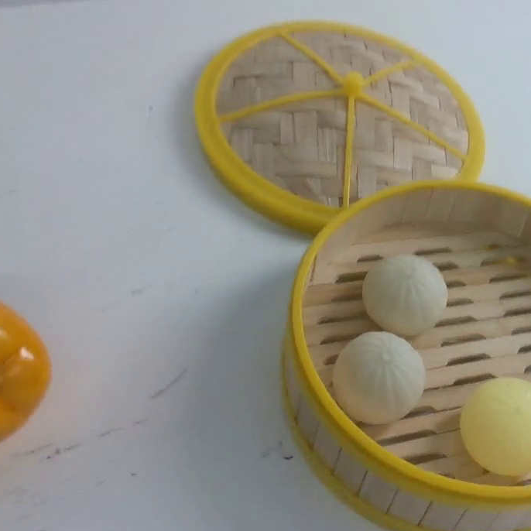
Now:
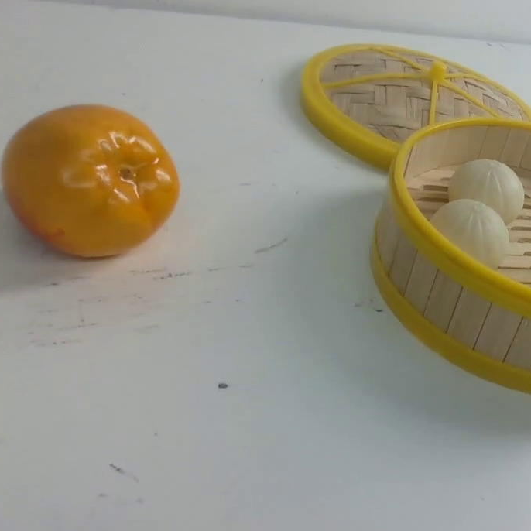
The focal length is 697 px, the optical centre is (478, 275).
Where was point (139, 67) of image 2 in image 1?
[2, 115]
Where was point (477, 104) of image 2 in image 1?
[402, 121]
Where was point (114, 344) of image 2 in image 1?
out of view
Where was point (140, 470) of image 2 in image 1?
out of view
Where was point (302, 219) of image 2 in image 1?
[202, 332]
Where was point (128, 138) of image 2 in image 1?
out of view
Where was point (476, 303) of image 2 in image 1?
[383, 485]
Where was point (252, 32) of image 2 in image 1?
[138, 20]
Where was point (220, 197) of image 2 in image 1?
[106, 317]
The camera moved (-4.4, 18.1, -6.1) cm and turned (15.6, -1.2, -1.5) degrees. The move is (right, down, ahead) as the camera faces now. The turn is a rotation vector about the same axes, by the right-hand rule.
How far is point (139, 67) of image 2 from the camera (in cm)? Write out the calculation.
Same point in image 1: (2, 115)
Lens distortion: small
With the camera's turn undone = (2, 115) rotated by (-15.6, 1.2, 1.5) degrees = (37, 297)
Parallax in y = 297 − 67 = 230 px
Pixels from centre = 297 − 275 = 22 px
Depth = (focal length × move down − pixels from centre × move ahead) / parallax = (697 × 18.1 − 22 × (-6.1)) / 230 = (12615.7 − (-134.2)) / 230 = 12749.9 / 230 = 55.4 cm
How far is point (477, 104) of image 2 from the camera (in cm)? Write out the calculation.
Same point in image 1: (402, 121)
Lens distortion: small
With the camera's turn undone = (402, 121) rotated by (-15.6, 1.2, 1.5) degrees = (420, 312)
Parallax in y = 312 − 104 = 208 px
Pixels from centre = 312 − 275 = 37 px
Depth = (focal length × move down − pixels from centre × move ahead) / parallax = (697 × 18.1 − 37 × (-6.1)) / 208 = (12615.7 − (-225.7)) / 208 = 12841.4 / 208 = 61.7 cm
